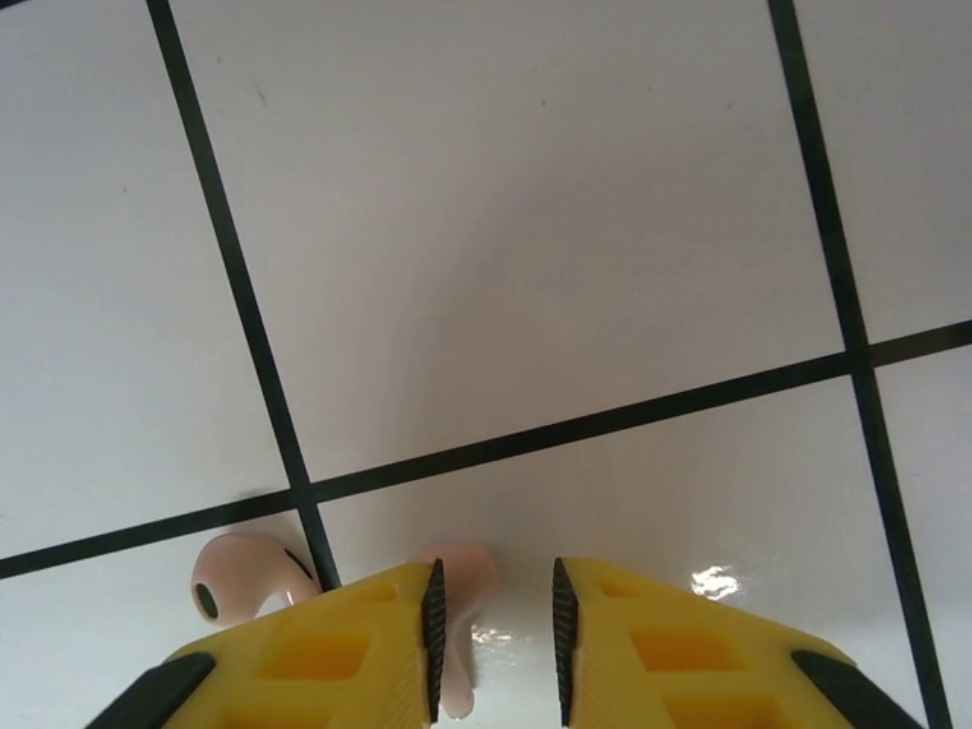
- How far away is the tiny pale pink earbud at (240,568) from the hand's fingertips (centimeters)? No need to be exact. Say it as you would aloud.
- Five centimetres.
